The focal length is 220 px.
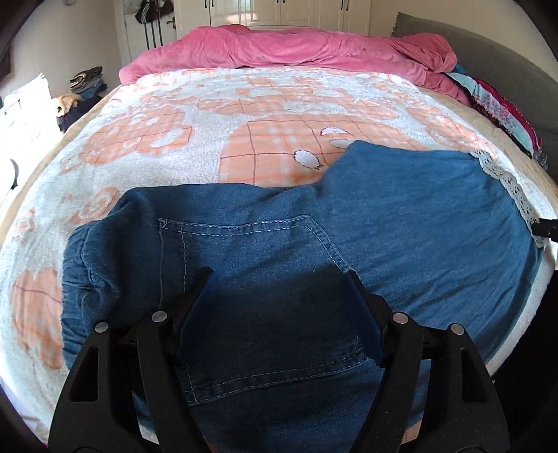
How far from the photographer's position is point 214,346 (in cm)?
9.1

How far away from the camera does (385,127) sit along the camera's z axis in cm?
28.1

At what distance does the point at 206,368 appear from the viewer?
0.277ft

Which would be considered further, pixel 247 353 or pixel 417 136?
pixel 417 136

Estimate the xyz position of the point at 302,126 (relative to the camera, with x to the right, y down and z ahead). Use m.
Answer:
(0.031, -0.125, 0.259)

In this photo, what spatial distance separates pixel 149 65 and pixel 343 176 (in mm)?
828

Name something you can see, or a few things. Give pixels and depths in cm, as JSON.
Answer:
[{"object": "pink duvet", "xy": [296, 48], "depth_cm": 57.5}]

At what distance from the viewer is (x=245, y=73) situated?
0.479 metres

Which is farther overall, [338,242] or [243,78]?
[243,78]

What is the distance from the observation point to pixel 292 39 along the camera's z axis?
0.568 m

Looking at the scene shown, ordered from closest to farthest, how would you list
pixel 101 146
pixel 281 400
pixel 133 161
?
pixel 281 400 → pixel 133 161 → pixel 101 146

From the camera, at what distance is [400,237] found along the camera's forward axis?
13.1cm

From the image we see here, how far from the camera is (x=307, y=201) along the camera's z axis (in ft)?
0.457

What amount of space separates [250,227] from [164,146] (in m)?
0.184

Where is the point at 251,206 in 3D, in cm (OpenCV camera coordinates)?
(-1.7, -1.0, 13.4)

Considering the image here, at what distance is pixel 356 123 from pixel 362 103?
4.58 inches

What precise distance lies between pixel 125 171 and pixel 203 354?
0.723ft

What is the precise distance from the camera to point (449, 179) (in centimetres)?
18.2
